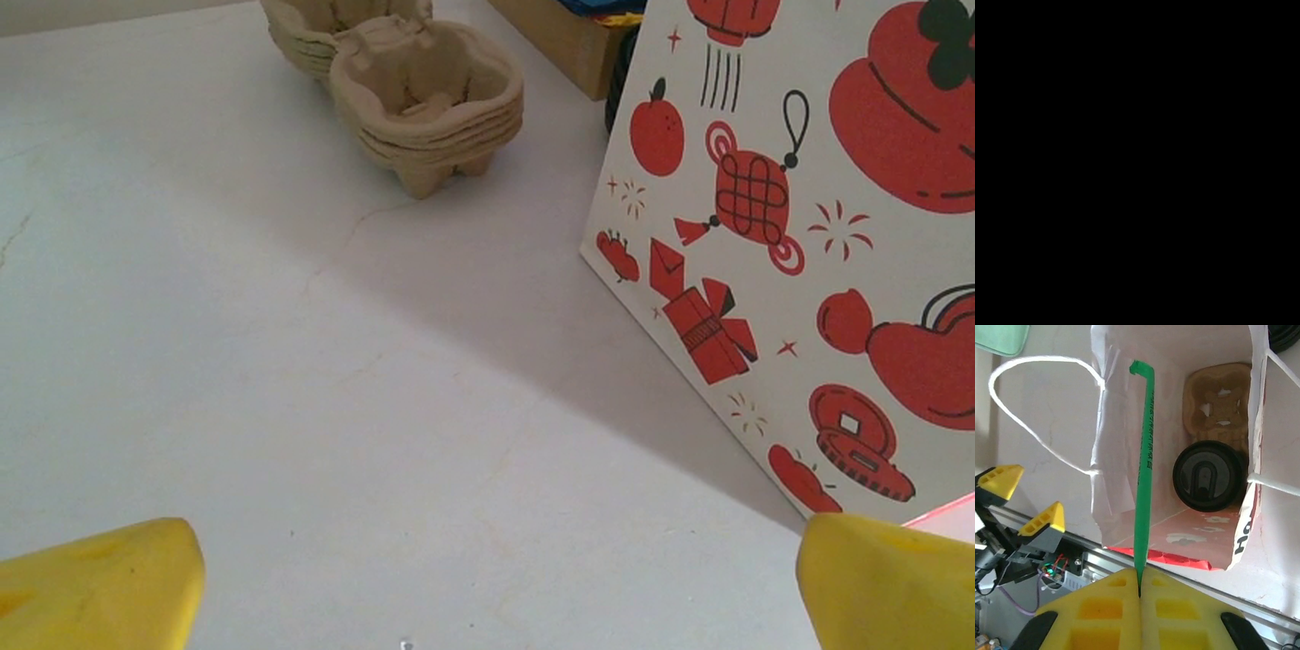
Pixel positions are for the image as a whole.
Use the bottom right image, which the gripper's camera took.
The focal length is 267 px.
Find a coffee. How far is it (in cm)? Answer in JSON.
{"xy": [1209, 475], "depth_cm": 32.0}
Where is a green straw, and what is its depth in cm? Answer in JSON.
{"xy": [1145, 453], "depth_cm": 11.5}
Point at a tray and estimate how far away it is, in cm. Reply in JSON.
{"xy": [1219, 389], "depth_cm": 41.1}
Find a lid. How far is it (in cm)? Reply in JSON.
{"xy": [1197, 487], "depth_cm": 32.6}
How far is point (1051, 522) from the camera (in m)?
0.335
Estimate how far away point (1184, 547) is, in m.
0.230
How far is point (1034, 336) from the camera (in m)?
0.620
